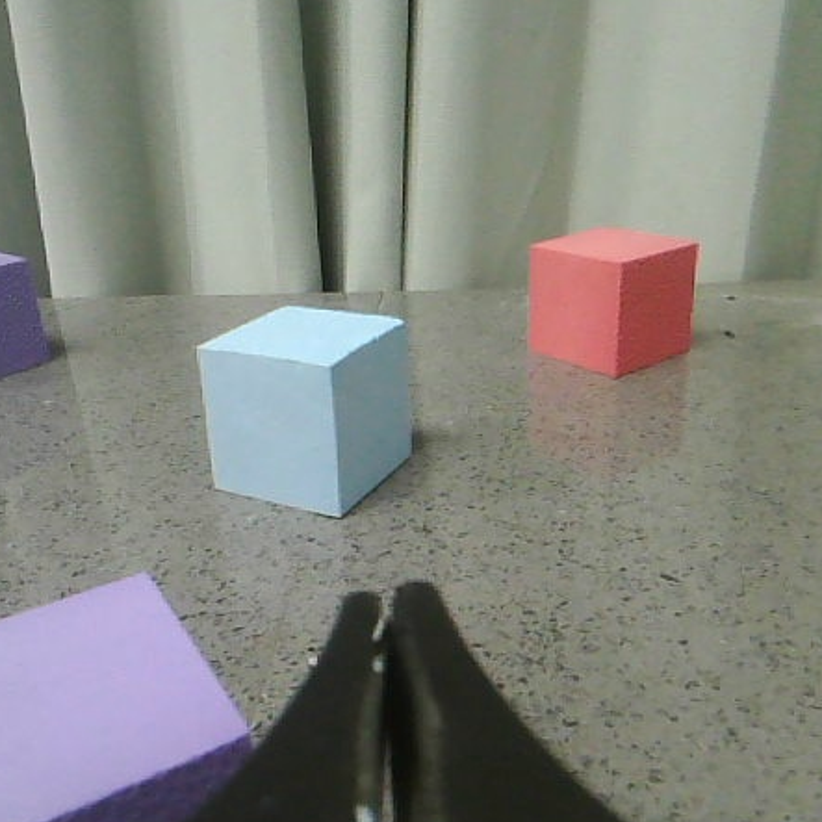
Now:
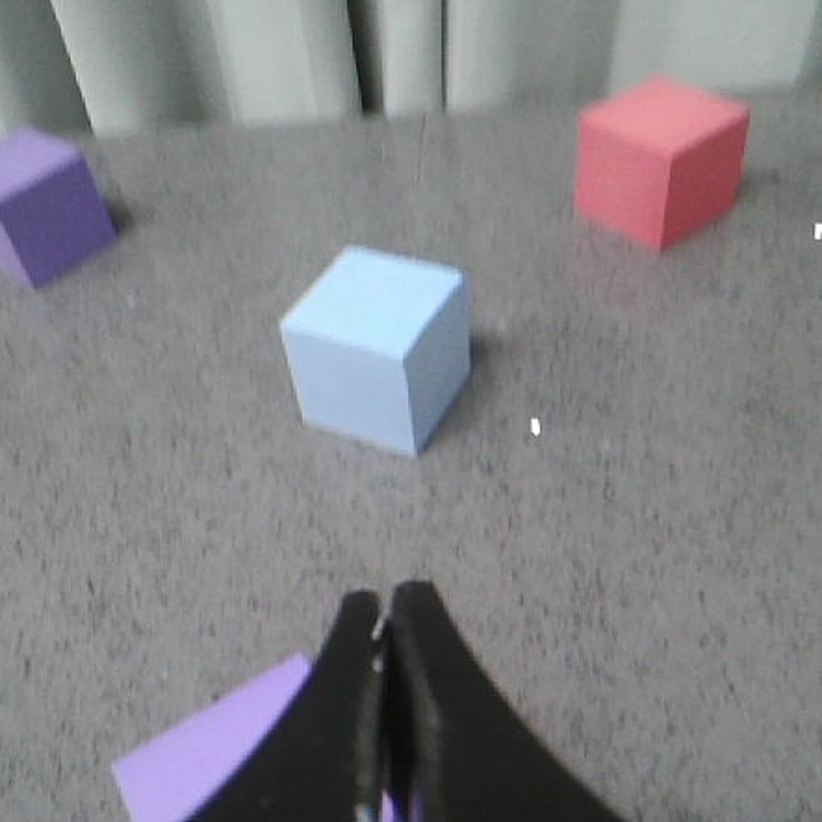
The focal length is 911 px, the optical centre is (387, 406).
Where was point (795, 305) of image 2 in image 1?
[762, 413]
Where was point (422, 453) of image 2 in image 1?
[347, 515]
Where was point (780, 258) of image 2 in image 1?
[742, 383]
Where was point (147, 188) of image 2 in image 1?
[92, 330]
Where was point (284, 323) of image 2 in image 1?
[204, 345]
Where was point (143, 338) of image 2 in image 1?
[51, 427]
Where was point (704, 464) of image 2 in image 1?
[676, 528]
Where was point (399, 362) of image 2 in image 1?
[327, 370]
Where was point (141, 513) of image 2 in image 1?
out of view
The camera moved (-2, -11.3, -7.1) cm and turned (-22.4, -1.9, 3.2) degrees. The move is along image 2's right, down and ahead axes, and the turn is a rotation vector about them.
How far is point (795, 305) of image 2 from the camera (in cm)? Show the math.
Match in image 1: (762, 413)
Lens distortion: small
With the camera's turn undone = (762, 413) rotated by (22.4, 1.9, -3.2) degrees = (821, 11)
Parallax in y = 11 - 305 = -294 px
Pixels from centre = 11 - 406 = -395 px
Depth = (focal length * move down - pixels from centre * move ahead) / parallax = (911 * (-11.3) - (-395) * (-7.1)) / (-294) = (-10294.3 - 2804.5) / (-294) = -13098.8 / (-294) = 44.6 cm
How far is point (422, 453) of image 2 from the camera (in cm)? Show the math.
Match in image 1: (347, 515)
Lens distortion: small
With the camera's turn undone = (347, 515) rotated by (22.4, 1.9, -3.2) degrees = (373, 154)
Parallax in y = 154 - 453 = -299 px
Pixels from centre = 154 - 406 = -252 px
Depth = (focal length * move down - pixels from centre * move ahead) / parallax = (911 * (-11.3) - (-252) * (-7.1)) / (-299) = (-10294.3 - 1789.2) / (-299) = -12083.5 / (-299) = 40.4 cm
